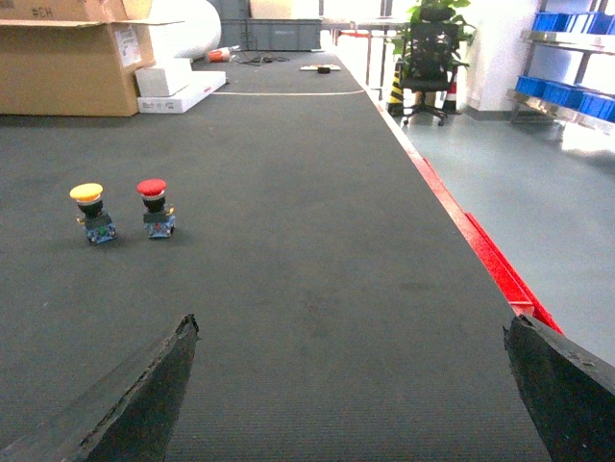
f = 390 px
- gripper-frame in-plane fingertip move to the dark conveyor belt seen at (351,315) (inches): 1 right and 8 down
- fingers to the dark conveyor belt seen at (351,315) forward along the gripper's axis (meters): 0.25
